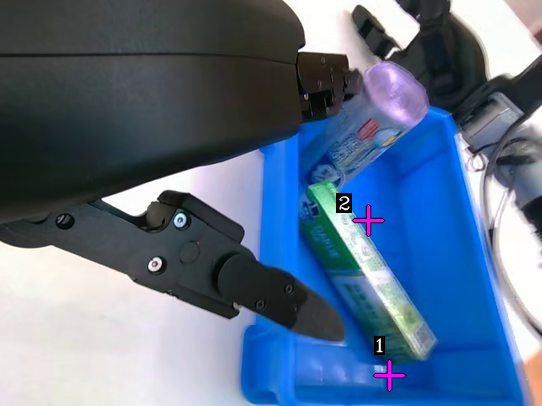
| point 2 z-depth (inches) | 13.0 |
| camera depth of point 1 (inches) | 10.6 |
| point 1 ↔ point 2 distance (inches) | 5.4 |
